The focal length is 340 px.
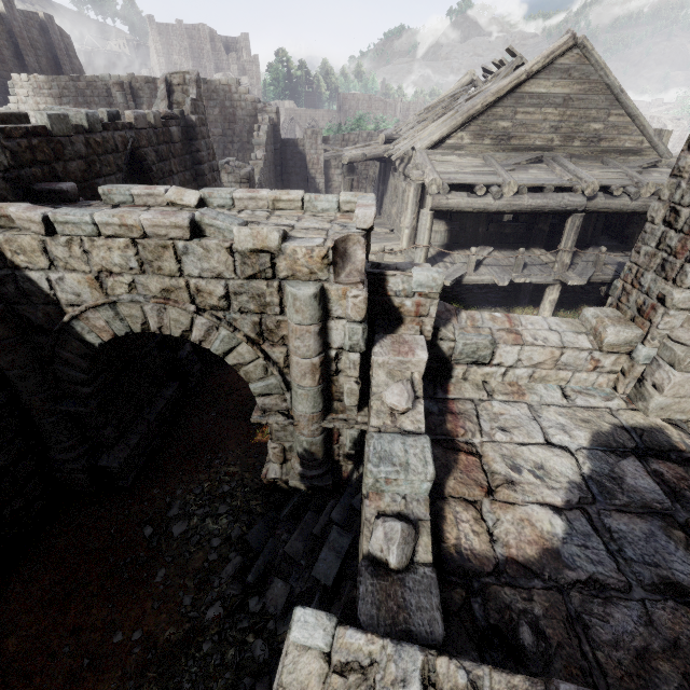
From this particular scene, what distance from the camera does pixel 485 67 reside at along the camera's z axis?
1731 cm

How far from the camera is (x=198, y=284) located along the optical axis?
4.49 meters

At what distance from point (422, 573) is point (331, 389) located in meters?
2.66

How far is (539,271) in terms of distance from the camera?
1117cm

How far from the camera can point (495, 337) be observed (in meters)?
6.00

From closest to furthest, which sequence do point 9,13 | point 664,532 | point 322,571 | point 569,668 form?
point 569,668, point 664,532, point 322,571, point 9,13

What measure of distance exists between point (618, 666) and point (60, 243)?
734 cm

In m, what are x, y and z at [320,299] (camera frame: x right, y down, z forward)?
(-0.31, -0.58, 4.38)

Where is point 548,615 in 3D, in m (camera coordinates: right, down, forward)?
(1.97, 2.62, 3.35)

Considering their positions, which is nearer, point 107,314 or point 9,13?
point 107,314

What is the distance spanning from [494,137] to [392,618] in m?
13.3

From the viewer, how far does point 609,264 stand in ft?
38.6

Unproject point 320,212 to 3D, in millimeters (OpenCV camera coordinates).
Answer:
(-388, -2110, 5512)

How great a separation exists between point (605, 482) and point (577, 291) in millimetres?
11802

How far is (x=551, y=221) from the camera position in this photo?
12711 mm

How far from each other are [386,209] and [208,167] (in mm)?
7972

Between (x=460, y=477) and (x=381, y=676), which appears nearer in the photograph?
(x=381, y=676)

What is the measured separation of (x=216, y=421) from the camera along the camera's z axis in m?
8.27

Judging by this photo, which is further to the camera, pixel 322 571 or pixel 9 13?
pixel 9 13

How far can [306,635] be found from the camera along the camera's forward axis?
2447mm

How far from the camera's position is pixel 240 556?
5.50 meters

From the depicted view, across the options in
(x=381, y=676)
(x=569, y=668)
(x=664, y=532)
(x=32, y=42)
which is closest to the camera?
(x=381, y=676)

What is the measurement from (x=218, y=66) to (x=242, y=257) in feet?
302
